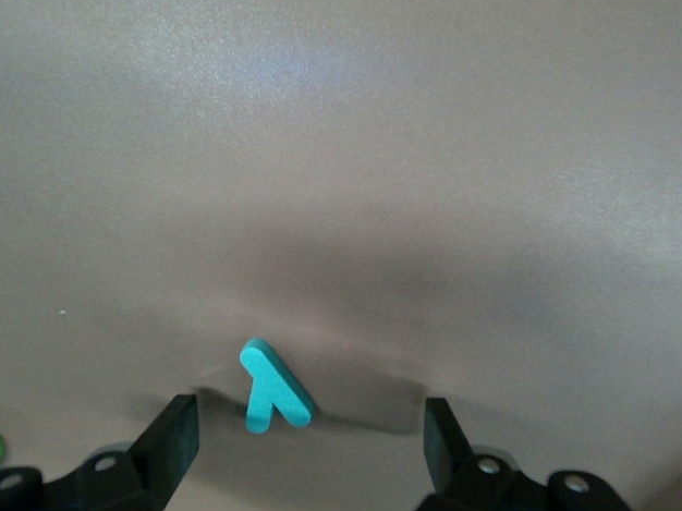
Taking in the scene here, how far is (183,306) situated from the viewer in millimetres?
147

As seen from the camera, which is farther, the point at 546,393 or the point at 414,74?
the point at 546,393

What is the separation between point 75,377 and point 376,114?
14.2 centimetres

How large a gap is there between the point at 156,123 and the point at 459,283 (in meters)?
0.113

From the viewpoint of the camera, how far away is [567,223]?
0.454 feet

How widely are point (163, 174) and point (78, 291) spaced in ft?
0.172

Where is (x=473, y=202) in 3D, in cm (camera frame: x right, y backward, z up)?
(4.3, -13.8, 1.7)

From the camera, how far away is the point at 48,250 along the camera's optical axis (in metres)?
0.144

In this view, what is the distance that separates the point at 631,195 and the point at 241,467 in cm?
16.9

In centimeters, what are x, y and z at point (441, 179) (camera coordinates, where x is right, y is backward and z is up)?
(3.3, -13.6, 2.5)

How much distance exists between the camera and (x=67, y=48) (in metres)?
0.131

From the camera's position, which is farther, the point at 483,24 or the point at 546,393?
the point at 546,393

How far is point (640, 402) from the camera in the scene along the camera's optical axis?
151mm

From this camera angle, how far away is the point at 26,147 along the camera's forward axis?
0.137 meters

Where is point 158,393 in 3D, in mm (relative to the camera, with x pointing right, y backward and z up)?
(-67, -154, -51)

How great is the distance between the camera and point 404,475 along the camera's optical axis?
15.9 cm

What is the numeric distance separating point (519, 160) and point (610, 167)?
30 mm

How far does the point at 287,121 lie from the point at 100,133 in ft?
0.199

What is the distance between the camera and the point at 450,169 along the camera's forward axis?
0.136 metres

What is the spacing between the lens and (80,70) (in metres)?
0.132
